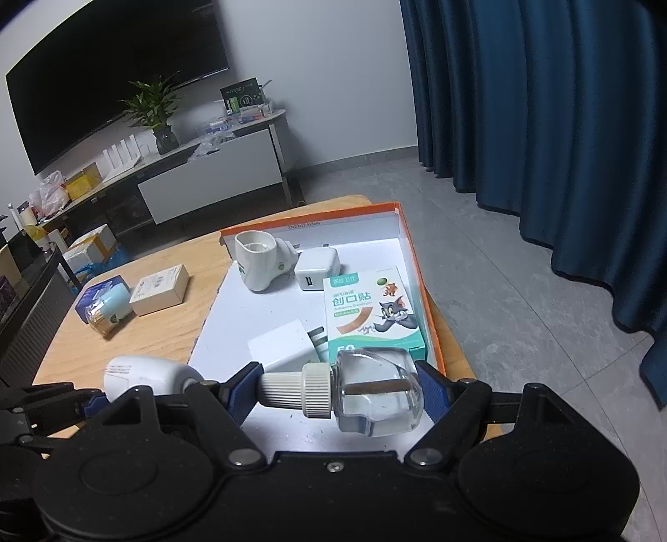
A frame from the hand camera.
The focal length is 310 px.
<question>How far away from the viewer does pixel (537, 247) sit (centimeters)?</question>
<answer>89.7 cm</answer>
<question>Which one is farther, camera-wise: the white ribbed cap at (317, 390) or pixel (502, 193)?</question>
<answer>pixel (502, 193)</answer>
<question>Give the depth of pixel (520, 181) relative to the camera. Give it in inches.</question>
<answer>37.0 in</answer>
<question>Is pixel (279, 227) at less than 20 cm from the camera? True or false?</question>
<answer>false</answer>
